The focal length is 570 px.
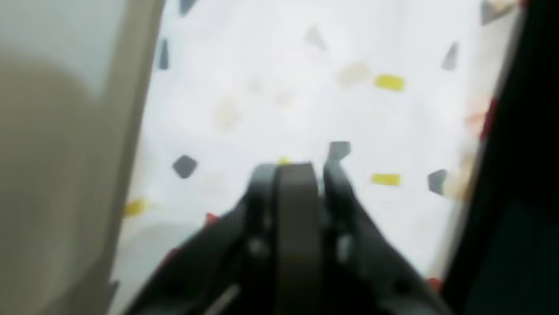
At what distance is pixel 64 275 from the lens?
0.178 m

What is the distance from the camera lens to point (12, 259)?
0.585ft

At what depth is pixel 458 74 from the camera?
187mm

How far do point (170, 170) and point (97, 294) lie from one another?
0.048 m

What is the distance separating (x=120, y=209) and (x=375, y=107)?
0.087 meters

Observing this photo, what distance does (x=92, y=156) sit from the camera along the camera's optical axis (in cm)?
18.2

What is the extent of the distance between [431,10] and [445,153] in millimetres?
46

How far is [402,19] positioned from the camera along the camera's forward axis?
187 mm

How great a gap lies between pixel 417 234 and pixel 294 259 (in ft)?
0.314

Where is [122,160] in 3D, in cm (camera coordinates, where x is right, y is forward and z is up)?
(-5.0, 18.3, -0.2)

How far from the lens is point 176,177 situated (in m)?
0.172

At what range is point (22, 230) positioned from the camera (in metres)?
0.179

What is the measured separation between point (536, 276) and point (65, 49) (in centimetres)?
16.7

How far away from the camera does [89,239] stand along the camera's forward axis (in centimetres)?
18.0

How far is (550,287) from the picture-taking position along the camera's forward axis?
179 millimetres

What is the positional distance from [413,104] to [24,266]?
134 mm

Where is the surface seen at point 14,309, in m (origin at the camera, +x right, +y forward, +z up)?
(-0.084, 0.177, -0.048)

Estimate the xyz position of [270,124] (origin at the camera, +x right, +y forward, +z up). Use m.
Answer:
(-0.003, 0.180, 0.010)
